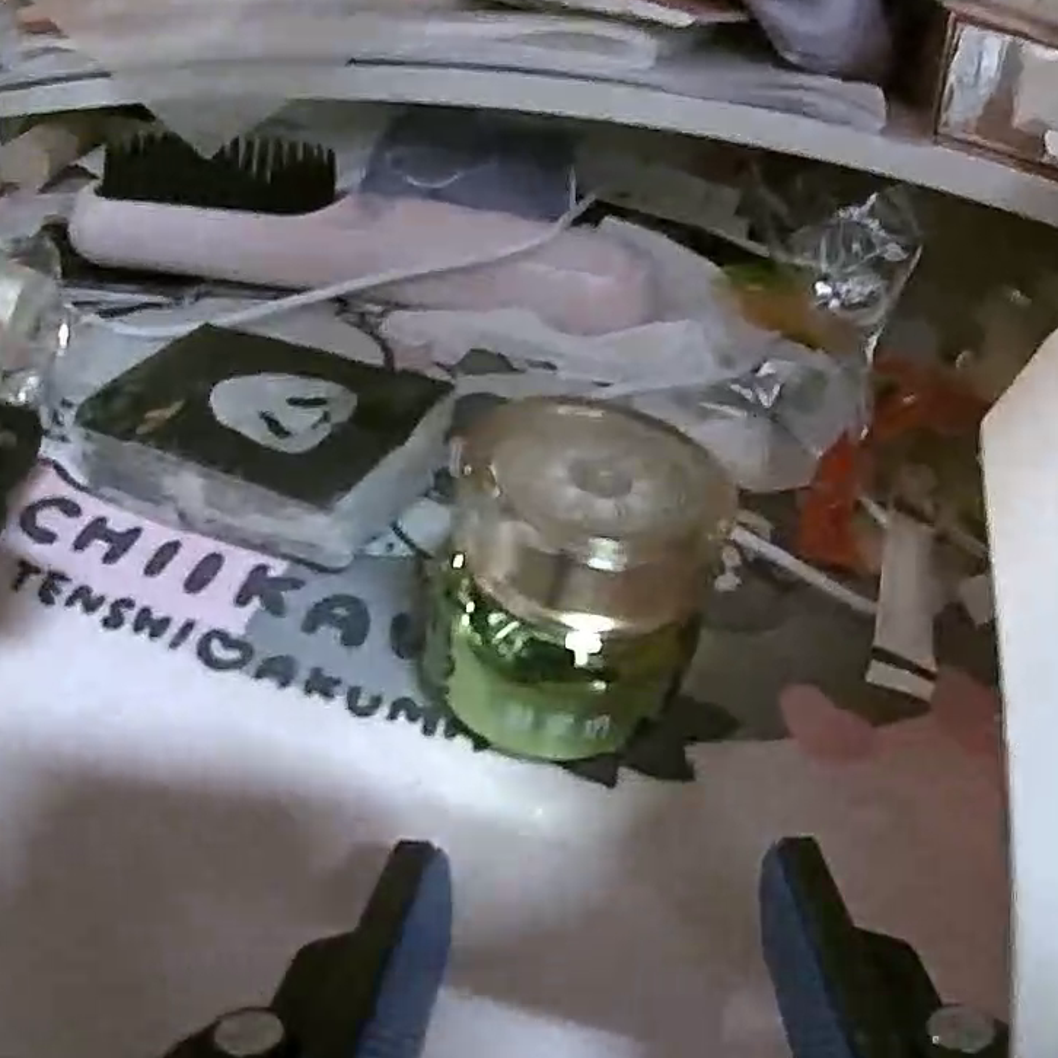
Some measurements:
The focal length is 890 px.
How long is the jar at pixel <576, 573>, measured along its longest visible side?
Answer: 6.1 centimeters
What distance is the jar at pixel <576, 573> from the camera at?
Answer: 13.0 centimeters
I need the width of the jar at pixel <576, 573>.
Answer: 4.1 centimeters
